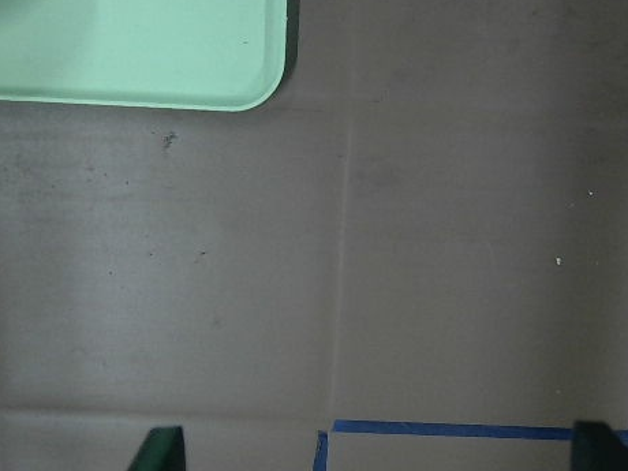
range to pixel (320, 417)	0.476 metres
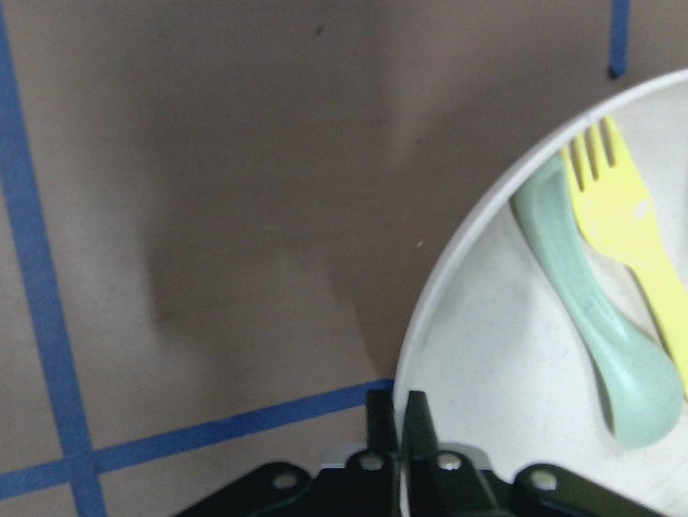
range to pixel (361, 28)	0.197 metres
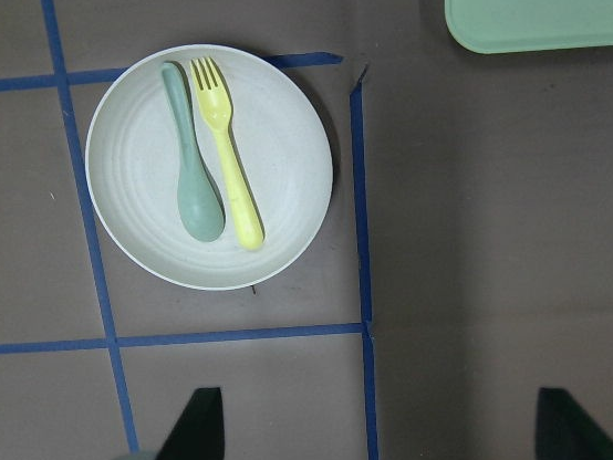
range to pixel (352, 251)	0.466 metres
